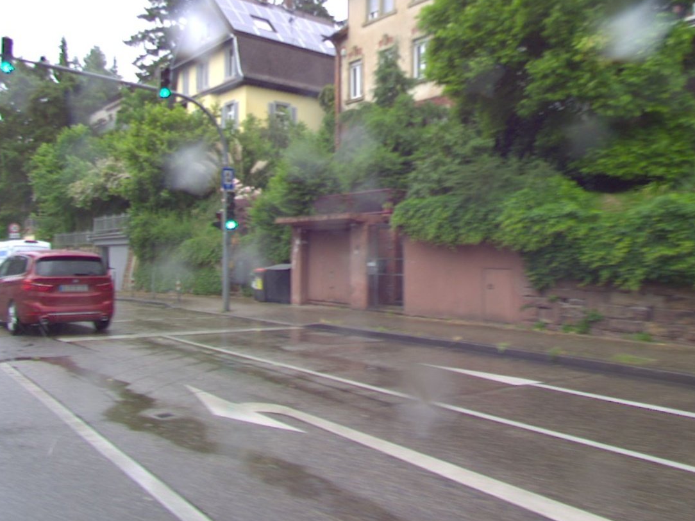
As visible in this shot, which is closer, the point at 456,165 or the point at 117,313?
the point at 117,313

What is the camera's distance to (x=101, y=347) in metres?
10.7

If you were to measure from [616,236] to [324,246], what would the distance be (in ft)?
29.7

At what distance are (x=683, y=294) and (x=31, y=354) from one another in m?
10.7

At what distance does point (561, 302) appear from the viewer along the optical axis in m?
11.8

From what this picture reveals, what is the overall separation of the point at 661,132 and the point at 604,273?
15.2ft

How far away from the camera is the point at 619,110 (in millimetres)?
13209

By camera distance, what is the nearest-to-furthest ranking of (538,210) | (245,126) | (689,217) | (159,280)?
(689,217) < (538,210) < (159,280) < (245,126)

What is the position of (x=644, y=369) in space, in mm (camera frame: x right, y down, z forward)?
(3922, 1393, 8384)

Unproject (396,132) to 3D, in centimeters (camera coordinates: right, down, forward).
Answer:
(151, -383, 1956)

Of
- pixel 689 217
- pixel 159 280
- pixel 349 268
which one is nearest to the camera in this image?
pixel 689 217

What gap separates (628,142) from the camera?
45.4 feet

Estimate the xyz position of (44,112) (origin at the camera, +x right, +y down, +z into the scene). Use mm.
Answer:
(-22770, -10865, 48451)

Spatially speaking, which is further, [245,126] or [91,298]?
[245,126]

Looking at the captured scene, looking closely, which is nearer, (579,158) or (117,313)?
(117,313)

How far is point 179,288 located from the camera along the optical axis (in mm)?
21578

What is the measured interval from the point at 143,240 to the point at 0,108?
30558 millimetres

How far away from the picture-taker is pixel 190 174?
2813cm

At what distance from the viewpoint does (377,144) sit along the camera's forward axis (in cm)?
1998

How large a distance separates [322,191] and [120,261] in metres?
16.0

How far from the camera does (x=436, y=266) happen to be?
14.3 meters

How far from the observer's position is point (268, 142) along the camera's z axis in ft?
111

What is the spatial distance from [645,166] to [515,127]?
5.90 meters
